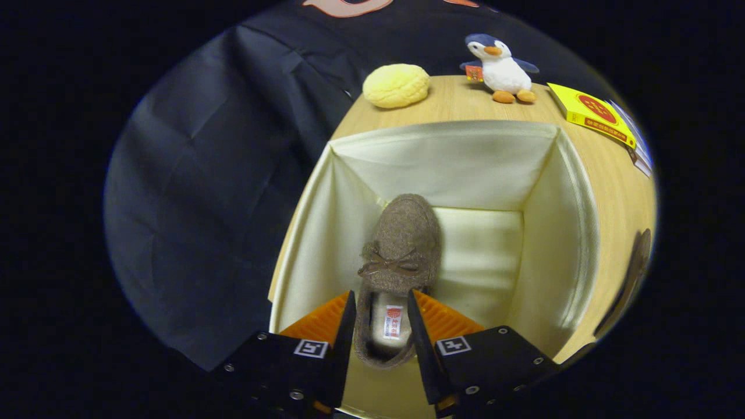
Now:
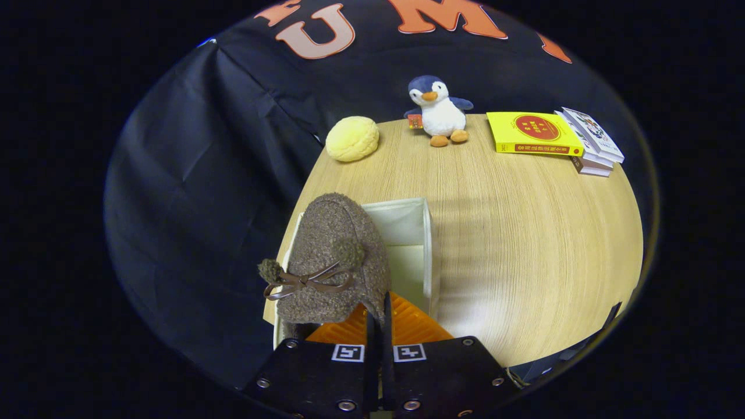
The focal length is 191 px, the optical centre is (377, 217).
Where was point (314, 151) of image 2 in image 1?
[344, 104]
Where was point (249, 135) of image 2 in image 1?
[271, 88]
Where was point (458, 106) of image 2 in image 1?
[523, 68]
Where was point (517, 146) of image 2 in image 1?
[586, 120]
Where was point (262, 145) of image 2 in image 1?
[286, 99]
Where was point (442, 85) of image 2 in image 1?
[504, 45]
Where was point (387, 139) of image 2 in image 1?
[437, 90]
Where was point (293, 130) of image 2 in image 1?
[322, 83]
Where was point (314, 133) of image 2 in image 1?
[345, 89]
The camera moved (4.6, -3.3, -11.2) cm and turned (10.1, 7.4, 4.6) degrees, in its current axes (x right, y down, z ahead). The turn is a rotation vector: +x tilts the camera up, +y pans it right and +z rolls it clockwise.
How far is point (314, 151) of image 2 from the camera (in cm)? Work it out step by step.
Same point in image 1: (344, 104)
Lens distortion: too large to triangulate
Estimated depth ≈ 87.5 cm
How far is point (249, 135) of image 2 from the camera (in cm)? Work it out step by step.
Same point in image 1: (271, 88)
Lens distortion: too large to triangulate
Estimated depth ≈ 61.3 cm
